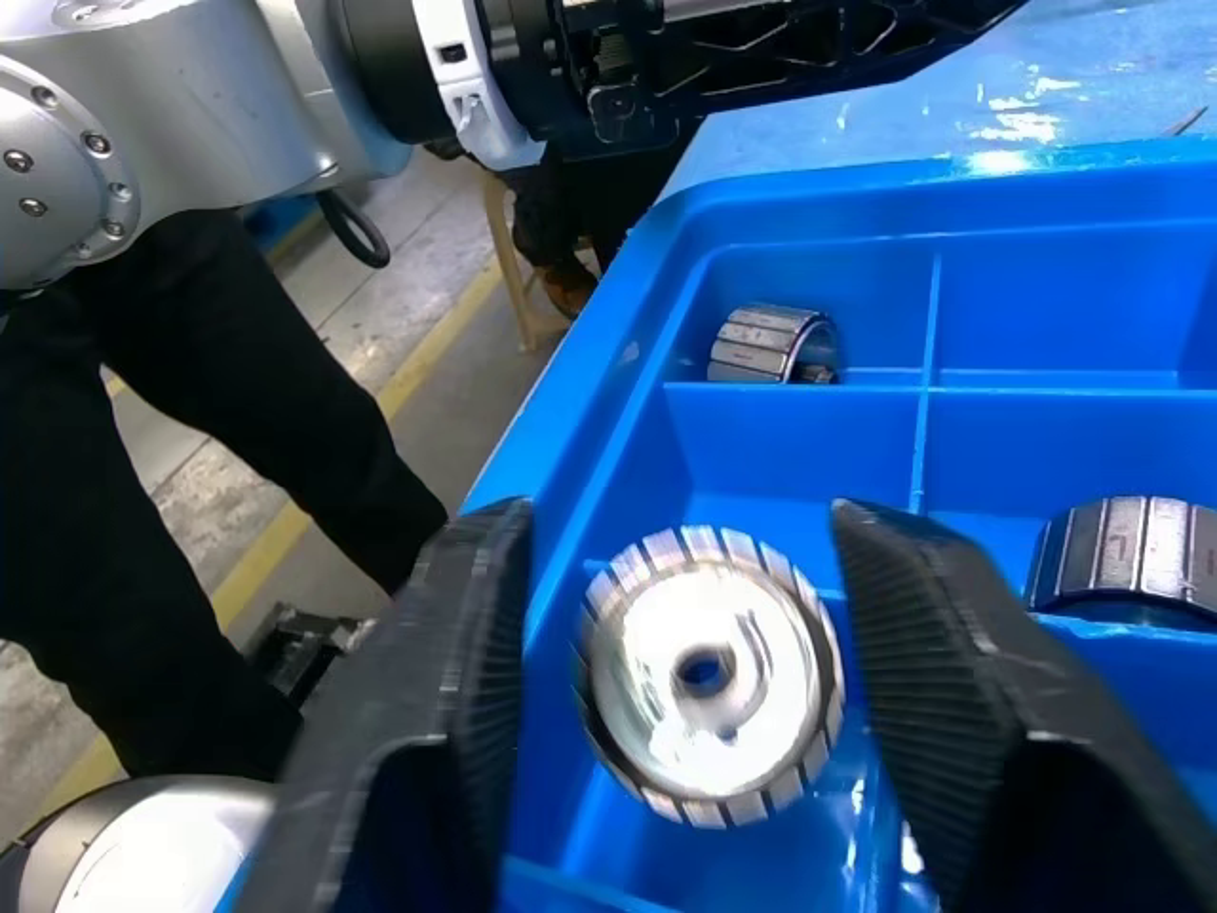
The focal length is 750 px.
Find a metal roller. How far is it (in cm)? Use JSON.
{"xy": [712, 683], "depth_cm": 9.8}
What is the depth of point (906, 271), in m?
0.18
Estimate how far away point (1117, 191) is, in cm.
15.6
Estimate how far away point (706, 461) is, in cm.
17.9
